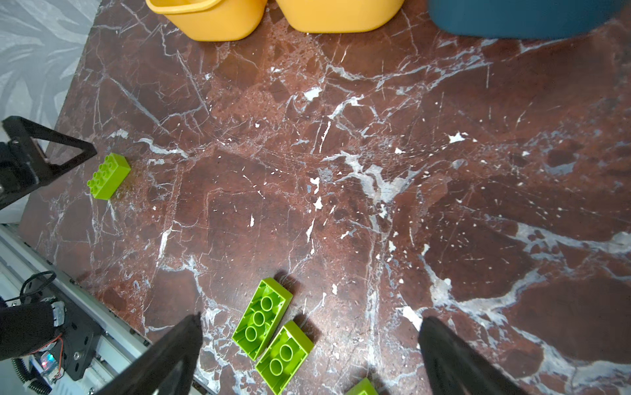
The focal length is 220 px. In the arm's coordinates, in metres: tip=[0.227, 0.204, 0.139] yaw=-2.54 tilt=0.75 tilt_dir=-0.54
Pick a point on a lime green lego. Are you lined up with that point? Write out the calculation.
Lime green lego: pixel (115, 169)
Where the gripper would land if it went straight down: (353, 281)
Gap right in the picture ≈ -0.346 m
Gap up in the picture ≈ 0.141 m
Picture right, in the arm's axes = (cos(yaw), sin(yaw)) = (cos(-2.54), sin(-2.54)) = (-0.824, -0.566)
Picture up, in the arm's axes = (-sin(yaw), cos(yaw)) = (0.566, -0.824)
Move = gap right × picture right + gap up × picture up = -0.346 × (-0.824, -0.566) + 0.141 × (0.566, -0.824) = (0.365, 0.080) m
Target = tip + move = (0.227, 0.204) + (0.365, 0.080) = (0.592, 0.284) m
Length of the move = √(0.365² + 0.080²) = 0.374 m
Lined up (within 0.02 m)? 0.374 ≥ 0.02, so no
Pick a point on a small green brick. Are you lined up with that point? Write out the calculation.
Small green brick: pixel (261, 318)
Where the gripper would land if it went straight down: (353, 281)
Gap right in the picture ≈ -0.091 m
Gap up in the picture ≈ -0.036 m
Picture right, in the arm's axes = (cos(yaw), sin(yaw)) = (cos(-2.54), sin(-2.54)) = (-0.824, -0.566)
Picture up, in the arm's axes = (-sin(yaw), cos(yaw)) = (0.566, -0.824)
Move = gap right × picture right + gap up × picture up = -0.091 × (-0.824, -0.566) + (-0.036) × (0.566, -0.824) = (0.055, 0.081) m
Target = tip + move = (0.227, 0.204) + (0.055, 0.081) = (0.282, 0.285) m
Length of the move = √(0.055² + 0.081²) = 0.098 m
Lined up (within 0.02 m)? 0.098 ≥ 0.02, so no
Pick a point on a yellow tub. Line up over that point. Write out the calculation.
Yellow tub: pixel (312, 15)
Where the gripper would land if it went straight down: (353, 281)
Gap right in the picture ≈ -0.025 m
Gap up in the picture ≈ 0.259 m
Picture right, in the arm's axes = (cos(yaw), sin(yaw)) = (cos(-2.54), sin(-2.54)) = (-0.824, -0.566)
Picture up, in the arm's axes = (-sin(yaw), cos(yaw)) = (0.566, -0.824)
Move = gap right × picture right + gap up × picture up = -0.025 × (-0.824, -0.566) + 0.259 × (0.566, -0.824) = (0.167, -0.199) m
Target = tip + move = (0.227, 0.204) + (0.167, -0.199) = (0.394, 0.005) m
Length of the move = √(0.167² + (-0.199)²) = 0.260 m
Already lined up (within 0.02 m)? 0.260 ≥ 0.02, so no
